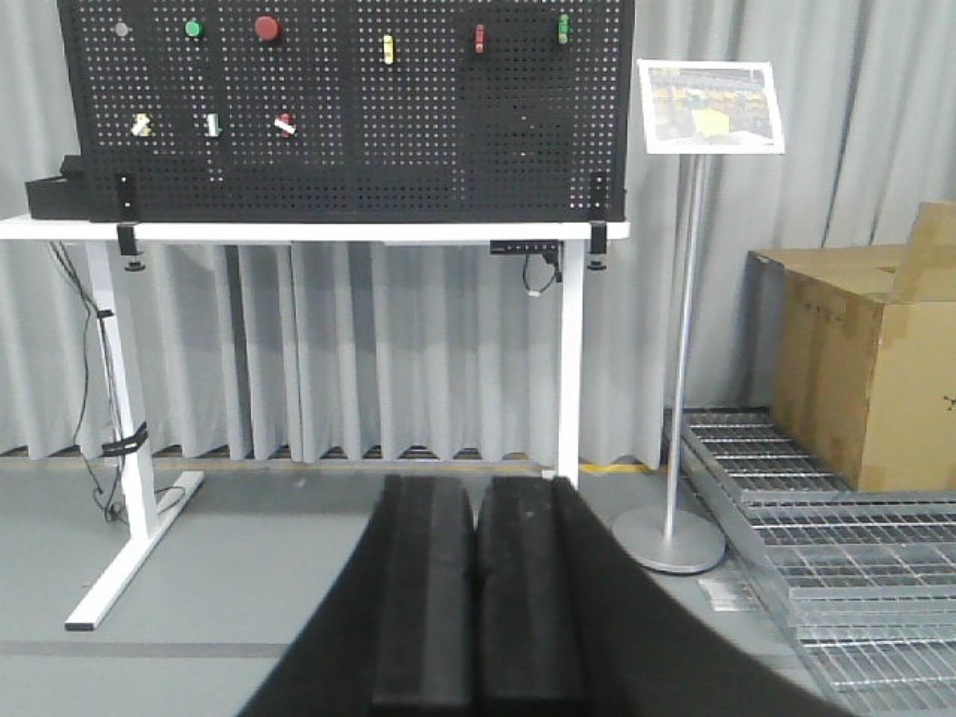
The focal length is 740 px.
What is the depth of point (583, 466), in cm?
229.4
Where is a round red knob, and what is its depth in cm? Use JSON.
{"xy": [266, 27], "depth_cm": 126.3}
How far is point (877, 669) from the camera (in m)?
1.411
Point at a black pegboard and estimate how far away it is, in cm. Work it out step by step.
Location: (345, 105)
Opposite edges: (75, 112), (626, 112)
Size in the image = 626 - 75 = 551 px
Physical size ~ 98.1 cm
Distance from the camera = focal length * physical size / size in the image = 740 * 98.1 / 551 = 131.7 cm
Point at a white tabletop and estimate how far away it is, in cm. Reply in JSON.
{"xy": [300, 230], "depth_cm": 137.1}
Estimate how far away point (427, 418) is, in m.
2.267
